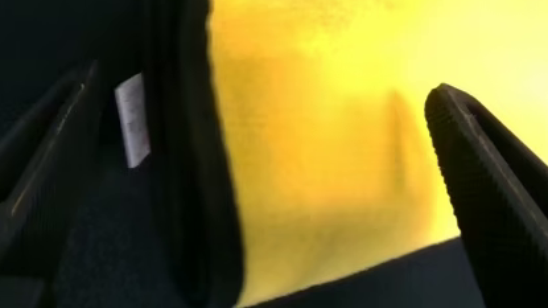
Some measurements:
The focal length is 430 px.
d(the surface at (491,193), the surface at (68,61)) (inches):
4.2
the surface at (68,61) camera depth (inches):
4.4
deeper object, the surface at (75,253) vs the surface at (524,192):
surface at (75,253)
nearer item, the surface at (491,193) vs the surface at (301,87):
surface at (491,193)
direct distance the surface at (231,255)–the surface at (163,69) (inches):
2.1
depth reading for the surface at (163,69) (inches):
4.6
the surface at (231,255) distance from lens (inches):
4.4
